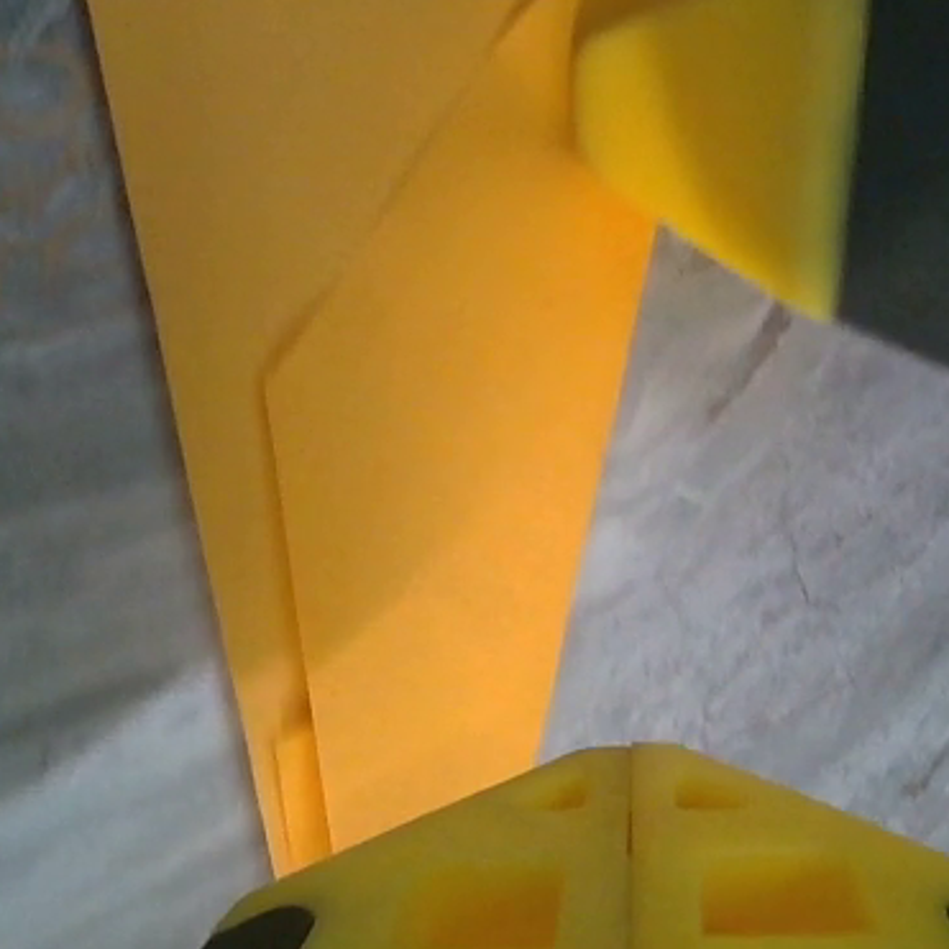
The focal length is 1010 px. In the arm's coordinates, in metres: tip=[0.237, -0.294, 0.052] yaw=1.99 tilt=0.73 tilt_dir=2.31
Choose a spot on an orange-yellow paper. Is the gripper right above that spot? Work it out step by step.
Orange-yellow paper: pixel (395, 280)
Going straight down, the gripper lands at: (420, 658)
Gap right in the image ≈ -0.002 m
Gap up in the image ≈ 0.046 m
Image right, in the arm's axes = (cos(yaw), sin(yaw)) = (cos(1.99), sin(1.99)) = (-0.407, 0.913)
Image up, in the arm's axes = (-sin(yaw), cos(yaw)) = (-0.913, -0.407)
Move = gap right * image right + gap up * image up = -0.002 * (-0.407, 0.913) + 0.046 * (-0.913, -0.407) = (-0.041, -0.021) m
Goal = tip + move = (0.237, -0.294) + (-0.041, -0.021) = (0.196, -0.315) m
Distance to move = sqrt((-0.041)^2 + (-0.021)^2) = 0.046 m
Lined up (within 0.02 m)? 0.046 >= 0.02, so no
